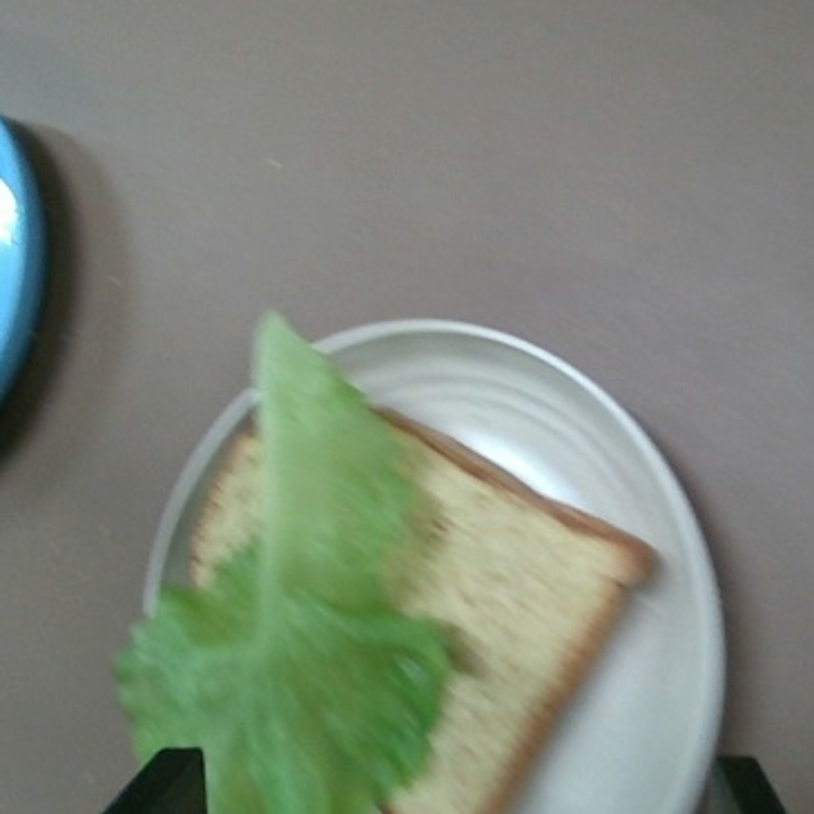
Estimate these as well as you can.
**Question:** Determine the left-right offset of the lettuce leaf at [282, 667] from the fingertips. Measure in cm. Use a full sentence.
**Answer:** Relative to the jaws, the side-to-side position of the lettuce leaf at [282, 667] is 5.9 cm left.

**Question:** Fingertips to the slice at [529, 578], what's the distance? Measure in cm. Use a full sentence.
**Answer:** The gap from the gripper tips to the slice at [529, 578] is around 9.5 cm.

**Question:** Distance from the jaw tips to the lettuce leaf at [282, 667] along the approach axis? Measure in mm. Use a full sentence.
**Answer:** In the pointing direction, the distance still to close between the jaws and the lettuce leaf at [282, 667] is 87 mm.

